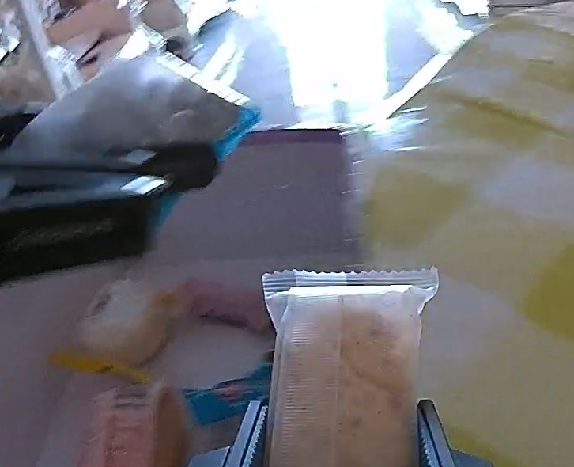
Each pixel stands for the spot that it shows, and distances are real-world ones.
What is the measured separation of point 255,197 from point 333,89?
212.1 cm

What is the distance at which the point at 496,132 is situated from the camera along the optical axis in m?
0.288

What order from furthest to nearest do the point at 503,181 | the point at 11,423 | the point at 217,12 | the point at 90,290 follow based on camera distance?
the point at 217,12 → the point at 90,290 → the point at 11,423 → the point at 503,181

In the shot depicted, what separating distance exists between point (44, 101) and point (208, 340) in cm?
161.4

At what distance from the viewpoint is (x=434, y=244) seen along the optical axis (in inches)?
8.60

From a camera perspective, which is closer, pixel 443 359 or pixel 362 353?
pixel 362 353

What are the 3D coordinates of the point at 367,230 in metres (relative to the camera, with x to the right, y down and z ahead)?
(0.040, -0.002, 0.239)

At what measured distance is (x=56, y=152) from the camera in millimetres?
175

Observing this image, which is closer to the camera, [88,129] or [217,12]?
[88,129]

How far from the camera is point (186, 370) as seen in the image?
334 mm

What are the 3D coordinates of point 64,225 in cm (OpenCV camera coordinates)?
(-5.6, -0.3, 11.3)

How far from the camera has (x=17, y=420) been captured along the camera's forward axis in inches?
11.54

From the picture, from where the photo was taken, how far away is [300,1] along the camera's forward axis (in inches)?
164.24

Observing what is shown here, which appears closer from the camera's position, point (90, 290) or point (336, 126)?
point (336, 126)

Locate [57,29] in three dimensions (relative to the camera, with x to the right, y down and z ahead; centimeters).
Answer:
(-131.0, -117.5, 237.0)

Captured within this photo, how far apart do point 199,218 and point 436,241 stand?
254 millimetres

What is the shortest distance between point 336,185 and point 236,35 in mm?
3566

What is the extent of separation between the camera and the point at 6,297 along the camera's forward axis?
1.056 ft

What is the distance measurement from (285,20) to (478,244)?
3851mm

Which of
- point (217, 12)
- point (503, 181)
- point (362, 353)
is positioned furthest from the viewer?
point (217, 12)

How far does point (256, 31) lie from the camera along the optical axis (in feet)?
11.699

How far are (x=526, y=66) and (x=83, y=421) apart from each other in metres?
0.454

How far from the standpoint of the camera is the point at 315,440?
4.14 inches
